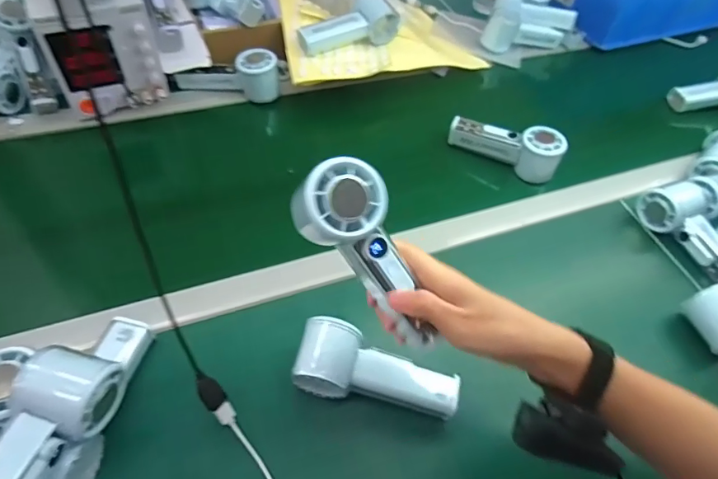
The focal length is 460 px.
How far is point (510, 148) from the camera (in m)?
0.630
